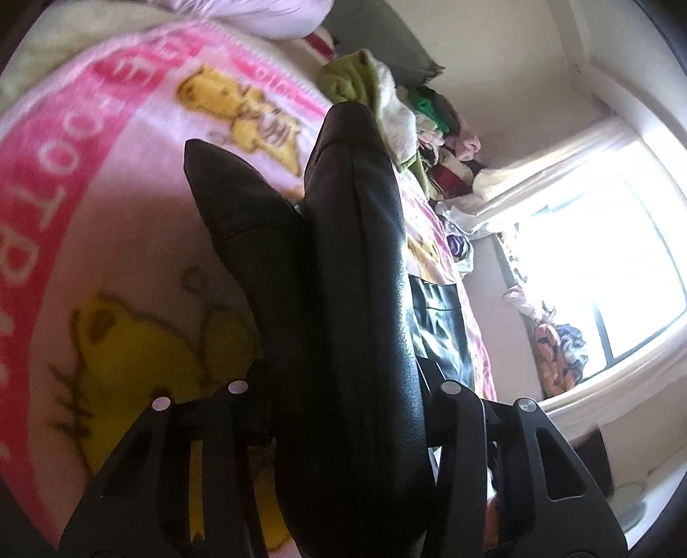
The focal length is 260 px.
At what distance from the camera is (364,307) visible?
8.2 cm

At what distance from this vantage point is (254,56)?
38.5cm

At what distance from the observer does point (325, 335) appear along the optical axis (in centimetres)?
8.5

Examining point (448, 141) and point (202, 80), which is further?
point (448, 141)

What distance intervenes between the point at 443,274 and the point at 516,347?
4.848ft

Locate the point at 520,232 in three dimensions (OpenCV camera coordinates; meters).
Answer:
(1.730, -0.407, 2.145)

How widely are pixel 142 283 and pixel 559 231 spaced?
3.06 m

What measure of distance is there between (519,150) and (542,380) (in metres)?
1.93

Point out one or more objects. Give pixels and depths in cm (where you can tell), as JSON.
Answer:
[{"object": "bright window", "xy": [601, 266]}, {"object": "black leather-like garment", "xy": [357, 258], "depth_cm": 8.9}, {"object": "pink cartoon blanket", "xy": [107, 215]}]

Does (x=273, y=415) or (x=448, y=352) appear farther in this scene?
(x=448, y=352)

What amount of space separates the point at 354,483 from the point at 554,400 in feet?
6.50

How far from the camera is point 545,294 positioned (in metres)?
1.73

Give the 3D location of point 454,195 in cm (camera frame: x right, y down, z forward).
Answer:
(90.6, -64.1, 195.0)

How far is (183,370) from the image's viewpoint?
130 millimetres

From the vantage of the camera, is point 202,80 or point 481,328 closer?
point 202,80

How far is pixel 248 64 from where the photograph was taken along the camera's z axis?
0.34 meters

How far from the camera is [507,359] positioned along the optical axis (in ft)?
5.30

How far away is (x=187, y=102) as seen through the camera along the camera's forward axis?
214mm
